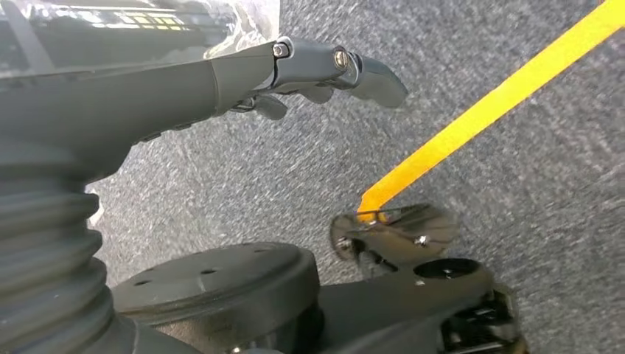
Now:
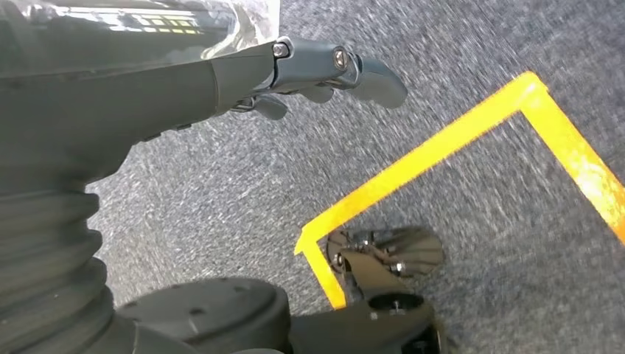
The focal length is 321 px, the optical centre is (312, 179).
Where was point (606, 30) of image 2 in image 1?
out of view
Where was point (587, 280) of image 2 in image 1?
out of view
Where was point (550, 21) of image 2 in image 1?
out of view
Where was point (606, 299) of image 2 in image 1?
out of view
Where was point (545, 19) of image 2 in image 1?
out of view
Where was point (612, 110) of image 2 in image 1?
out of view
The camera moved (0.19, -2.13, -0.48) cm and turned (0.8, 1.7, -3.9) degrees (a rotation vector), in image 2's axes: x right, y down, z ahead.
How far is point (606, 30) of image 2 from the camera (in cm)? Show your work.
Same point in image 1: out of view, so can't triangulate
Estimated depth ≈ 36.4 cm
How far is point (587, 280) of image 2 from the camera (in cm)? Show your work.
Same point in image 1: out of view, so can't triangulate
Estimated depth ≈ 37.3 cm
